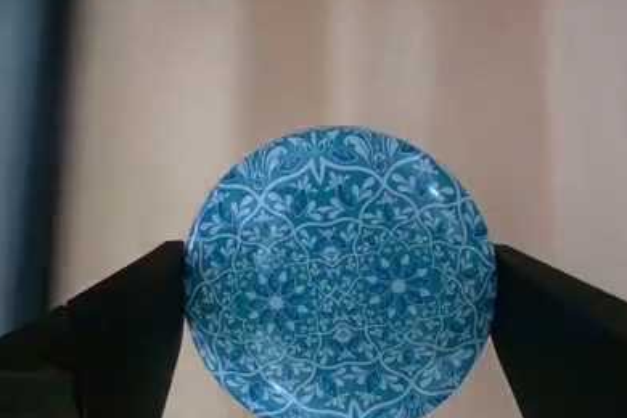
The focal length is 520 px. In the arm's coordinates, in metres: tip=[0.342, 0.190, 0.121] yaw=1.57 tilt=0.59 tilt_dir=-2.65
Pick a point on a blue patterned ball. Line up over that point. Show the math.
Blue patterned ball: at (340, 282)
Spot straight below the gripper: (334, 266)
Gap right in the image ≈ 0.004 m
Gap up in the image ≈ -0.003 m
Image right, in the arm's axes = (cos(yaw), sin(yaw)) = (cos(1.57), sin(1.57)) = (0.001, 1.000)
Image up, in the arm's axes = (-sin(yaw), cos(yaw)) = (-1.000, 0.001)
Move = gap right × image right + gap up × image up = 0.004 × (0.001, 1.000) + (-0.003) × (-1.000, 0.001) = (0.003, 0.004) m
Target = tip + move = (0.342, 0.190) + (0.003, 0.004) = (0.345, 0.194) m
Length of the move = √(0.003² + 0.004²) = 0.005 m
Lined up before moving (within 0.02 m)? 0.005 < 0.02, so yes
